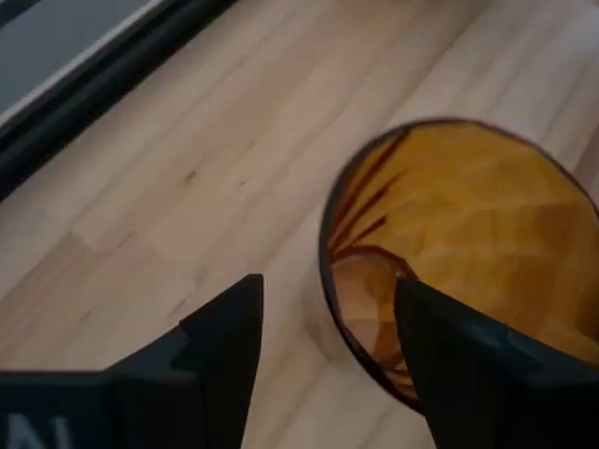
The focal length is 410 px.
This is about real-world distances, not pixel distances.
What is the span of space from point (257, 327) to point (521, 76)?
285 mm

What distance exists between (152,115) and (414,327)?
20.0 cm

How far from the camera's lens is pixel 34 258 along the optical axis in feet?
0.65

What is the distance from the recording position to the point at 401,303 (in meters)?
0.10

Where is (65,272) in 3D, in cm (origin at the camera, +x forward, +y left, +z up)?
(19.9, 11.6, -2.4)

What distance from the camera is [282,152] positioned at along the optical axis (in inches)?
9.36

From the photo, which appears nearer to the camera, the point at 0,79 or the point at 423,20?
the point at 0,79

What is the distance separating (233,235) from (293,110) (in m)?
0.09

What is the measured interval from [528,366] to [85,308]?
7.63 inches

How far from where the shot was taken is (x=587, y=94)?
11.36 inches

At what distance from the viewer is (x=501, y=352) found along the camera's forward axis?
0.215ft

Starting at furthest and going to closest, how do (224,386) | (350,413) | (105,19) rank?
1. (105,19)
2. (350,413)
3. (224,386)

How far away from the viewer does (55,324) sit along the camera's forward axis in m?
0.19

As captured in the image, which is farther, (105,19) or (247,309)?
(105,19)

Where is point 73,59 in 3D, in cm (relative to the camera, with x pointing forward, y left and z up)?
(22.8, 12.8, 9.4)

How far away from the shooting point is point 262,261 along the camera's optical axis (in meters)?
0.21

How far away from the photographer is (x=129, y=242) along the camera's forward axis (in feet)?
0.68

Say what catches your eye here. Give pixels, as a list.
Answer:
- cup (483, 251)
